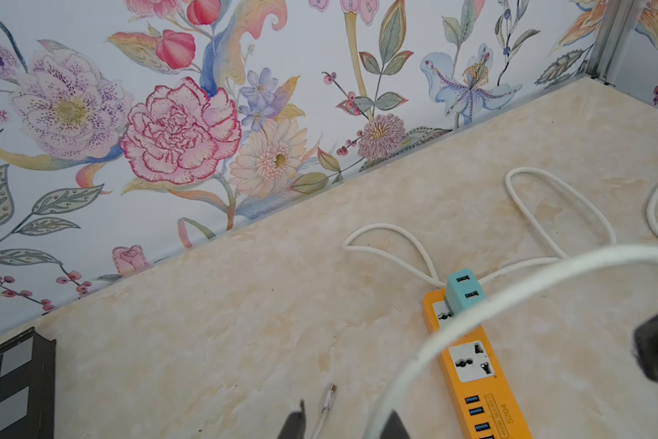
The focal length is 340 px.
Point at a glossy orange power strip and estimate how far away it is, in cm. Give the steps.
Pixel: (496, 430)
Endpoints: (456, 412), (510, 388)
Span in the image = sqrt((510 - 456)^2 + (412 - 388)^2) = 59 px
Real span: about 5.3 cm
Distance from the camera = focal length * real span / span in the image = 340 * 5.3 / 59 = 30.5 cm
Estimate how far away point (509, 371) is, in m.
0.35
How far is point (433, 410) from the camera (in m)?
0.34
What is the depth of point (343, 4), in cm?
44.0
